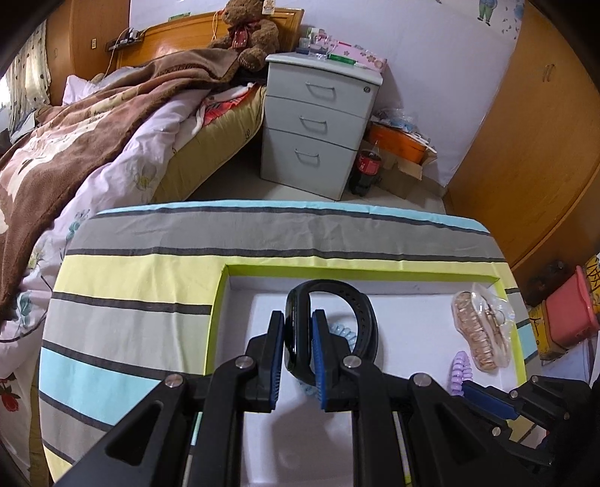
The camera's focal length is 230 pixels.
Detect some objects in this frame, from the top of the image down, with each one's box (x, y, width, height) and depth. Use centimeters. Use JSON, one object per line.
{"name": "white drawer cabinet", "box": [261, 53, 121, 147], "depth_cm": 70.3}
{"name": "orange box", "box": [368, 123, 58, 41], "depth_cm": 89.9}
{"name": "cola bottle", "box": [348, 142, 34, 55], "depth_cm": 94.3}
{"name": "bed", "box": [39, 201, 497, 284], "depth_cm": 15.4}
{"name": "purple spiral hair tie", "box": [449, 351, 23, 45], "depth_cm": 12.9}

